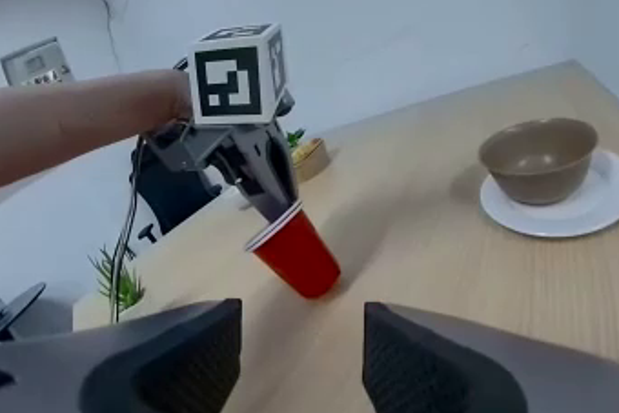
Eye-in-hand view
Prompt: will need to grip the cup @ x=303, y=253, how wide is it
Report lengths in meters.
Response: 0.054 meters

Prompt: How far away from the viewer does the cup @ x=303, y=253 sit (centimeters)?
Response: 24.7 centimeters

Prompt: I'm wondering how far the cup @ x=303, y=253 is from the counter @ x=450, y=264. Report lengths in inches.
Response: 5.3 inches

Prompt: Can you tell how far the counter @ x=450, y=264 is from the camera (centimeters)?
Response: 21.8 centimeters

